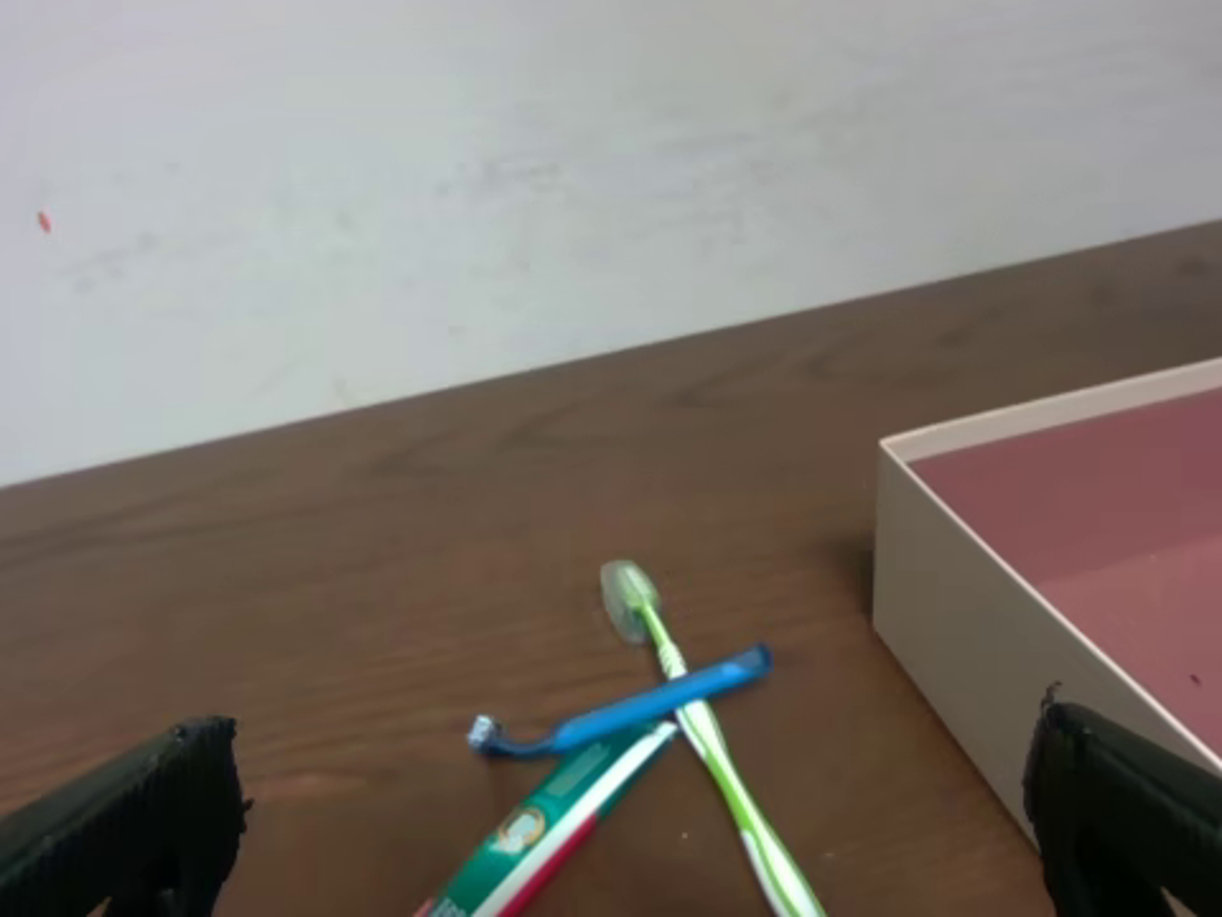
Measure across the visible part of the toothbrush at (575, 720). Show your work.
Real size ~ 11.8 cm
Edges: (471, 747), (766, 671)
Size in pixels = sqrt((766 - 471)**2 + (747 - 671)**2) = 305 px
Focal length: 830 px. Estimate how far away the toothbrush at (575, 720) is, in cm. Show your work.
Depth = focal length * real size / size in pixels = 830 * 11.8 / 305 = 32.1 cm
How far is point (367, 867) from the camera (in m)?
0.286
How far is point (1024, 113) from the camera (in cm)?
62.5
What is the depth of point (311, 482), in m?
0.527
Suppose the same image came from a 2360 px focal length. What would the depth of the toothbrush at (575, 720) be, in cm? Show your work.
Depth = focal length * real size / size in pixels = 2360 * 11.8 / 305 = 91.3 cm
